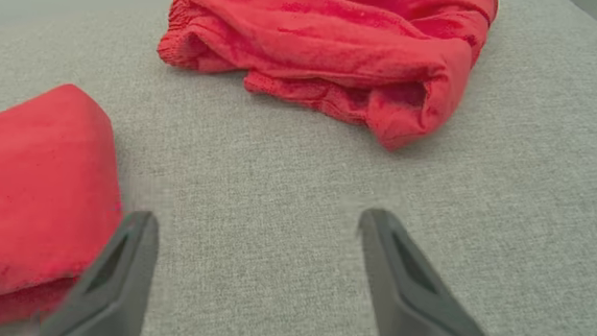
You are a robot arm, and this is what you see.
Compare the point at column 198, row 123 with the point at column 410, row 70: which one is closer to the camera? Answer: point at column 410, row 70
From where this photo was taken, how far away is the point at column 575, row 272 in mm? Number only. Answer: 197
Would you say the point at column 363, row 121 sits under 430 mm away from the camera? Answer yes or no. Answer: yes
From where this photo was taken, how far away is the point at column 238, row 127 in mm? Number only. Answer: 260
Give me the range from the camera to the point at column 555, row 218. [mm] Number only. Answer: 214
